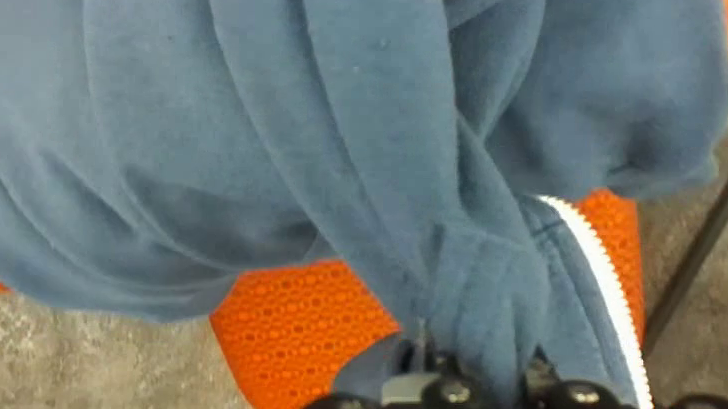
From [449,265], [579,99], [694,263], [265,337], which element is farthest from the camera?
[694,263]

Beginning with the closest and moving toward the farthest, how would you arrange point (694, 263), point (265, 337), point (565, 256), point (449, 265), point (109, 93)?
point (449, 265) → point (565, 256) → point (109, 93) → point (265, 337) → point (694, 263)

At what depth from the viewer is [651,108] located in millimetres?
321

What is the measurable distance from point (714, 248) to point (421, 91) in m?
1.30

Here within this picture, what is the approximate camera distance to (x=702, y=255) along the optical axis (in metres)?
1.29

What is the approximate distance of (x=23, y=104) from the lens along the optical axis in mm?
324

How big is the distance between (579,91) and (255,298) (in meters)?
0.61

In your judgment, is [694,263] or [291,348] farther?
[694,263]

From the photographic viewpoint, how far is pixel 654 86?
0.31 m

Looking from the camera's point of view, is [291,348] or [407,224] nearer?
[407,224]

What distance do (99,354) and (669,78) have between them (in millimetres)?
1428

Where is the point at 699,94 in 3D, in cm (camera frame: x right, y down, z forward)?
(14.0, -4.5, 31.7)

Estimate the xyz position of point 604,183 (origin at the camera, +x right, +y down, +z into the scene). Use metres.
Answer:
(0.119, -0.010, 0.372)

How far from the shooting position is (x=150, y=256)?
0.36 m

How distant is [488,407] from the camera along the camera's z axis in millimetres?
122

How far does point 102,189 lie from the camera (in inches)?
12.72

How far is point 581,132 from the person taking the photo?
0.33m

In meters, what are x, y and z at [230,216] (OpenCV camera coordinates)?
(-0.057, 0.005, 0.309)

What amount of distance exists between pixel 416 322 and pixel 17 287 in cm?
31.6

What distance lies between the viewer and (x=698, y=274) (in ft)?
4.35

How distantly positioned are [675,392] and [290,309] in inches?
35.54

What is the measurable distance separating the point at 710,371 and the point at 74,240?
1.33 meters

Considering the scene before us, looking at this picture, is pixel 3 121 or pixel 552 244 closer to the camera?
pixel 552 244
